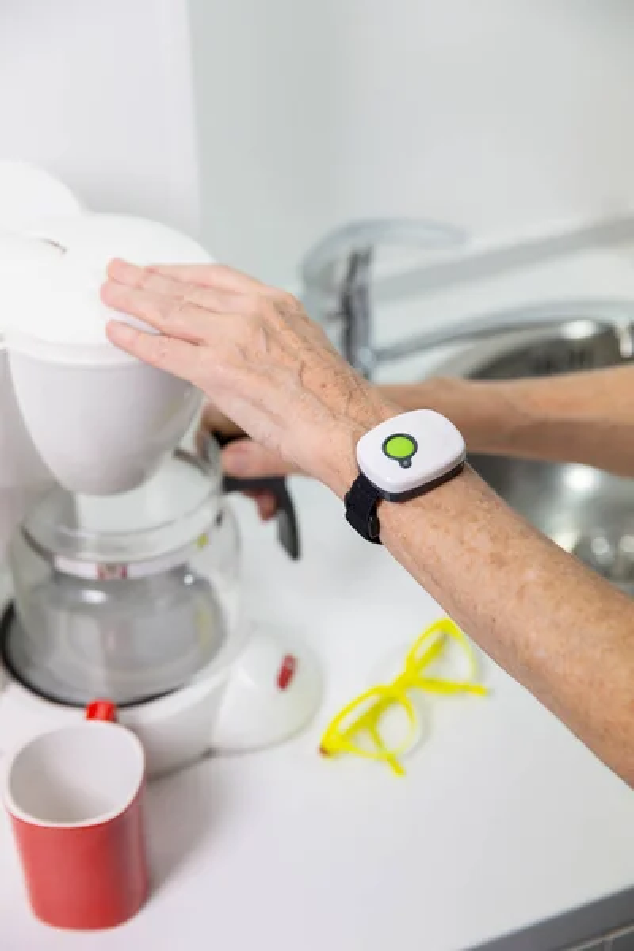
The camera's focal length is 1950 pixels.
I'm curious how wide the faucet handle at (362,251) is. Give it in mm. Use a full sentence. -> The faucet handle at (362,251) has a width of 46 mm.
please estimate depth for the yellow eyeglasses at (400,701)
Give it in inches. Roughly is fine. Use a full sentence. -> The yellow eyeglasses at (400,701) sits 53 in from the camera.
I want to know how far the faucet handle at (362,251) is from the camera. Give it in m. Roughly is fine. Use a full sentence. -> The faucet handle at (362,251) appears at a camera distance of 1.56 m.
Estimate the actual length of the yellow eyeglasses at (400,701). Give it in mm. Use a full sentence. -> The object referred to as the yellow eyeglasses at (400,701) is roughly 126 mm long.
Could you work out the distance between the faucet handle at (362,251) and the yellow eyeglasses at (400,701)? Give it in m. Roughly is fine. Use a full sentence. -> The estimated distance from the yellow eyeglasses at (400,701) to the faucet handle at (362,251) is 0.40 m.
